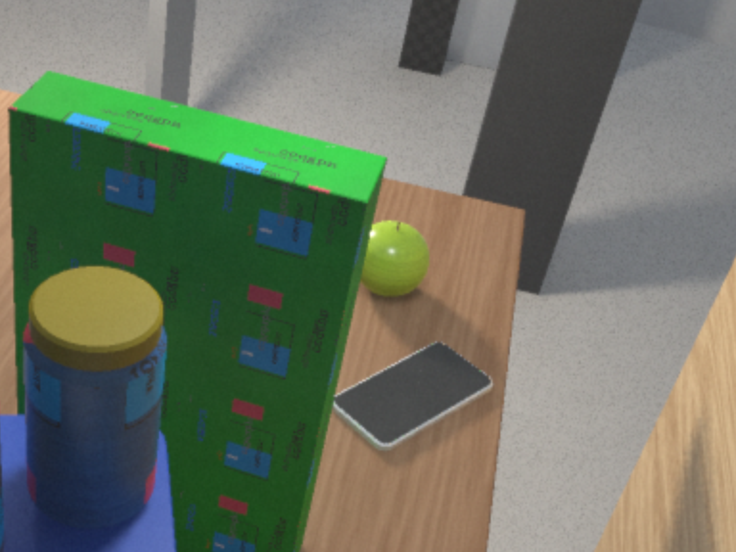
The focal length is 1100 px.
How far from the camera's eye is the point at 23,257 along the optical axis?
0.664m

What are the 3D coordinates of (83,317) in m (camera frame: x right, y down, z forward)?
(-0.126, 0.018, 0.479)

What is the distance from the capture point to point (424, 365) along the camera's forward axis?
3.316ft

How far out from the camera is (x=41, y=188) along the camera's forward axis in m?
0.631

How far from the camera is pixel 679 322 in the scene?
2633mm

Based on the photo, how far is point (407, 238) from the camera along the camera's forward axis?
106.1 centimetres

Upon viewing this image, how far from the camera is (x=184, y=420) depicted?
0.713 m

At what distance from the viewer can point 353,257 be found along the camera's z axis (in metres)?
0.610

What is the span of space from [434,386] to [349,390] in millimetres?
78

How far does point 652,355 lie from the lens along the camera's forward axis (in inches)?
99.13

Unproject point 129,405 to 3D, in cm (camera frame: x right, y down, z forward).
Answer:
(-10.8, 5.9, 49.1)

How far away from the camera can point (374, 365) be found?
101.1cm

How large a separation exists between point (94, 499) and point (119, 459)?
1.11 inches

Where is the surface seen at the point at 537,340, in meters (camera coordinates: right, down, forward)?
(0.370, 0.142, 2.489)
